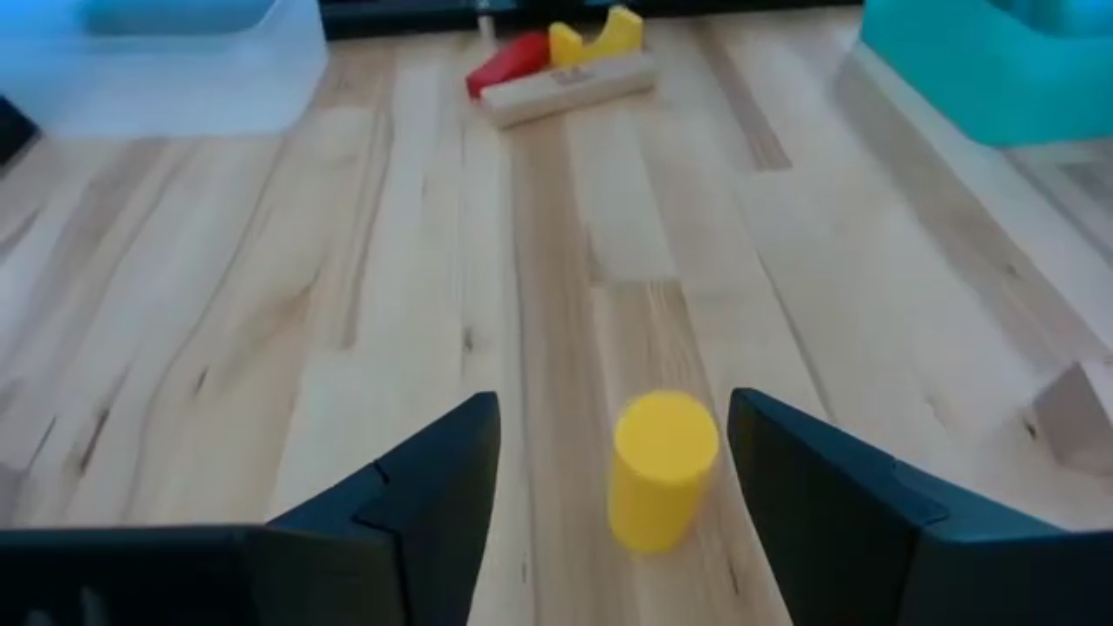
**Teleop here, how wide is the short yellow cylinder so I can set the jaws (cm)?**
2.7 cm.

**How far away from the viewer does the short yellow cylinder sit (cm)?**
15.1 cm.

